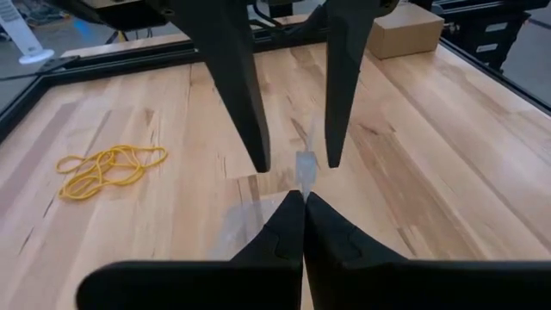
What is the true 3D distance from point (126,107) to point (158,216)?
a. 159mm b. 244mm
b
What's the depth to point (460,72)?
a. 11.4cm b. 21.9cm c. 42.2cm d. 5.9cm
c
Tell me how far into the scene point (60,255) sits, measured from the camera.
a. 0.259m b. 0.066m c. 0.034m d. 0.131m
a
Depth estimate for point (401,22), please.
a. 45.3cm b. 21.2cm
a
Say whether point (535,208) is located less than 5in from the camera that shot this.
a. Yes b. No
b
